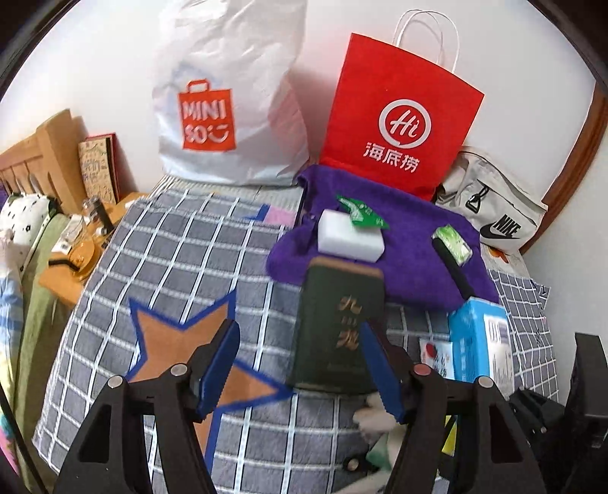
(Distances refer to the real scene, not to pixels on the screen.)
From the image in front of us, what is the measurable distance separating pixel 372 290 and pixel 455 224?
30.4cm

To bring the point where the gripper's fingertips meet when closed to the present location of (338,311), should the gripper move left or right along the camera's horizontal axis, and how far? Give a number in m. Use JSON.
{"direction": "right", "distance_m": 0.033}

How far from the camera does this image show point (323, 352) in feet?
0.564

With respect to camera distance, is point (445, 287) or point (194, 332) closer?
point (194, 332)

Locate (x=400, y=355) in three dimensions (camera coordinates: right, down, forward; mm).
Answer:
(39, 36, 81)

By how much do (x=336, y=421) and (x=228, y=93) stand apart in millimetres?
370

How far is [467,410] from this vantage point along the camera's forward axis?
0.179 ft

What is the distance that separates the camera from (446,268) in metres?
0.338

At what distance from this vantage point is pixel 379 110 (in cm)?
27.8

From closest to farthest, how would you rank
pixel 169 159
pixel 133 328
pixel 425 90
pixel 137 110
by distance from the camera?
pixel 133 328
pixel 425 90
pixel 169 159
pixel 137 110

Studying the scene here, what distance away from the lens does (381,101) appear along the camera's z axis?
0.265 meters

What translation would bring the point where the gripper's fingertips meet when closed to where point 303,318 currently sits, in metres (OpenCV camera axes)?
(0.003, 0.011, 0.061)

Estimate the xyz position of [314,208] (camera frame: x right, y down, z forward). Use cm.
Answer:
(2.1, -8.4, 34.3)

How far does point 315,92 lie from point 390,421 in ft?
1.635

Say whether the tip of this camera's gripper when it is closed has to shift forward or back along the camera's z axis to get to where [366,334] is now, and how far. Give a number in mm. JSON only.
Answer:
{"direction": "back", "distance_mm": 25}

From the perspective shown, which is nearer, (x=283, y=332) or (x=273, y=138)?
(x=283, y=332)

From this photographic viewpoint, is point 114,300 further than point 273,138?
No

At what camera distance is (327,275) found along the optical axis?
215 mm

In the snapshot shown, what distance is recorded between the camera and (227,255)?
279 millimetres

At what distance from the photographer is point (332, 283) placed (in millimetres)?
211

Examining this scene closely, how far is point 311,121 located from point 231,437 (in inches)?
19.65

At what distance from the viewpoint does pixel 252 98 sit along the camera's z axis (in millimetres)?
214

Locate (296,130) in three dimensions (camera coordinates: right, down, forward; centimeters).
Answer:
(-0.6, -19.8, 30.6)

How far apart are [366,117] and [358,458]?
17.10 inches

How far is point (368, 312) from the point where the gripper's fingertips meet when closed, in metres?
0.092

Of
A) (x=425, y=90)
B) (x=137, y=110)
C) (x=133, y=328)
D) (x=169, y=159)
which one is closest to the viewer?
(x=133, y=328)

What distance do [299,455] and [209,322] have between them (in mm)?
163
